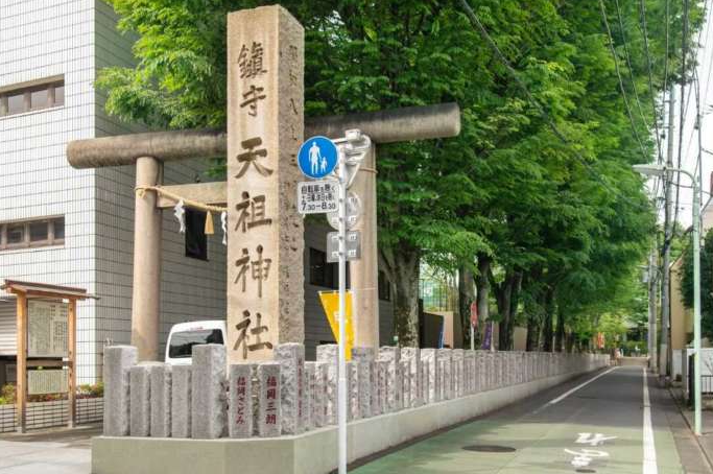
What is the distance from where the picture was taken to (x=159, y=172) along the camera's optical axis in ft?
51.2

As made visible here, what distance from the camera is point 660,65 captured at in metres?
29.6

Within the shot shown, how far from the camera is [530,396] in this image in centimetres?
3041

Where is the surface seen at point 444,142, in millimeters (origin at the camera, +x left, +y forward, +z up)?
(-2053, 19141, 2212)

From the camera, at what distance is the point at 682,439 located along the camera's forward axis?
16.5 meters

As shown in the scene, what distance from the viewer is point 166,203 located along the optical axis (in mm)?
15448

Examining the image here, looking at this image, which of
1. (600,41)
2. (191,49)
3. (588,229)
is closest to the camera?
(191,49)

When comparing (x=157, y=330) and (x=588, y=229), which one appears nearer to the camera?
(x=157, y=330)

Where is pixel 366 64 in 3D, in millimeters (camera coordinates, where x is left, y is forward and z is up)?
(-222, 17393, 3675)

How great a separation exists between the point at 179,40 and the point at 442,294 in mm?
49215

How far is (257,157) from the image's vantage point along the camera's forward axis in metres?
12.1

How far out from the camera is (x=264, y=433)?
1021 cm

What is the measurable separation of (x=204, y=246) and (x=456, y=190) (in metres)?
8.17

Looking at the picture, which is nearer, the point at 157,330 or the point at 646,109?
the point at 157,330

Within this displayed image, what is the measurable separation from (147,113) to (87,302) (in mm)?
4870

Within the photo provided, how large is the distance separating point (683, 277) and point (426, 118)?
2992 cm

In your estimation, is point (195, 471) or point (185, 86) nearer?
point (195, 471)

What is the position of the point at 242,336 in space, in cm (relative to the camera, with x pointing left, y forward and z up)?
(165, 1183, -144)

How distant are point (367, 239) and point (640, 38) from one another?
17.0 metres

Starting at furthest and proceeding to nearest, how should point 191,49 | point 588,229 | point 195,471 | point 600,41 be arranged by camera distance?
1. point 588,229
2. point 600,41
3. point 191,49
4. point 195,471

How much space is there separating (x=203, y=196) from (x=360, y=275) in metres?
3.21

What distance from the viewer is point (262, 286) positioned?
38.6 feet

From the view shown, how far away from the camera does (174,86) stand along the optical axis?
18.6 metres
